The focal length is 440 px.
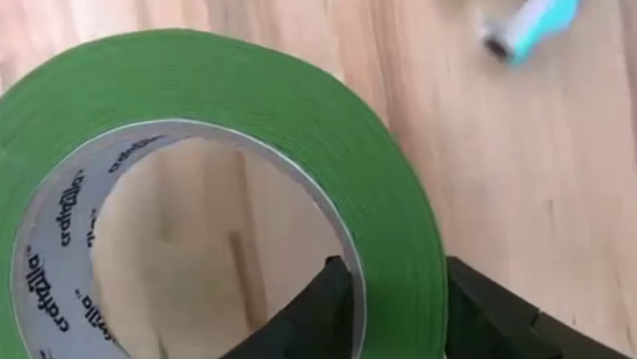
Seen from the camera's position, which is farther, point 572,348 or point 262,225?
point 262,225

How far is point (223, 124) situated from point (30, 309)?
0.066m

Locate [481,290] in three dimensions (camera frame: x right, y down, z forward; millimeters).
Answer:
(32, 21, 81)

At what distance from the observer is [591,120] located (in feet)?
0.459

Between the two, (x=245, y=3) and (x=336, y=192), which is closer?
(x=336, y=192)

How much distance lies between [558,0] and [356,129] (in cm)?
7.8

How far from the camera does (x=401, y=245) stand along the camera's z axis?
0.309 feet

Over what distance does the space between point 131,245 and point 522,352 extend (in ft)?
0.522

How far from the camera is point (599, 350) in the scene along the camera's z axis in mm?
58

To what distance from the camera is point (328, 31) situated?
16.0 cm

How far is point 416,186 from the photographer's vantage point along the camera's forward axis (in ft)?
0.307

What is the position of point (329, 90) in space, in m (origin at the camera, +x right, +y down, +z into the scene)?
(0.003, -0.019, 0.094)

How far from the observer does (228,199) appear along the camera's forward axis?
0.170 m

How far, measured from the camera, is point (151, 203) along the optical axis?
17.8cm

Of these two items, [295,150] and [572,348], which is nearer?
[572,348]

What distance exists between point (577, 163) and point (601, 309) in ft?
0.167

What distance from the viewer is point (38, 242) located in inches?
4.37

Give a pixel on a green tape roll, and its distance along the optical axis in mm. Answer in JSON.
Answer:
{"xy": [192, 200], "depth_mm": 174}
